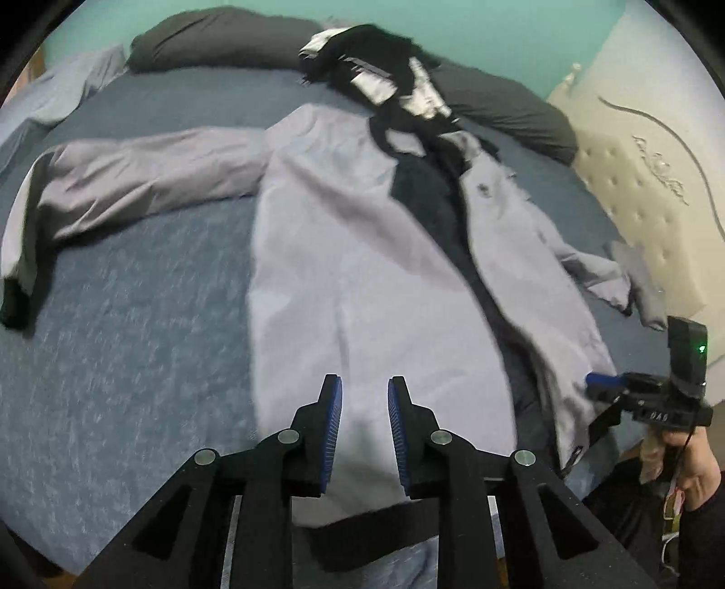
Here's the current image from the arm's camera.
Please tell me the depth of point (424, 391) as seen from the camera. Answer in meters.
0.234

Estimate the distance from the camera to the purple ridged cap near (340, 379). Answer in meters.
Not in frame

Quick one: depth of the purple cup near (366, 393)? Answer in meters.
Not in frame

Of point (150, 383) and the lilac-grey jacket near (362, 253), which lies nearer to the camera?
point (150, 383)

Would you say point (254, 210) lies more than 0.6 metres from where the camera is? (Y/N)
N

Locate a blue bed and estimate the distance from the camera (meters).
(135, 317), 0.188 metres

